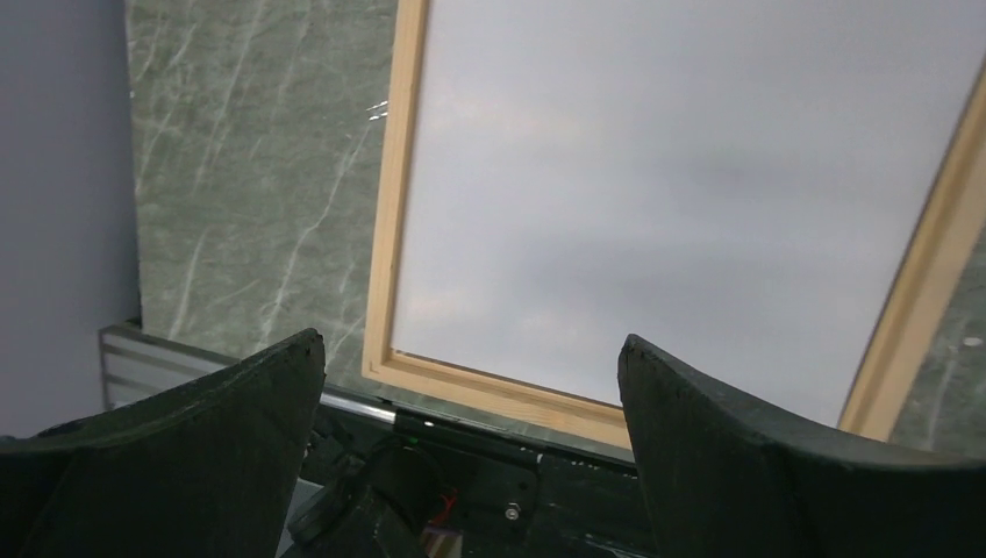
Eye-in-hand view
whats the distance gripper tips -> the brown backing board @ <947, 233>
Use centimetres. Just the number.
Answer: 28.0
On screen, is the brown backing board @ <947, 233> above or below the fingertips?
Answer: above
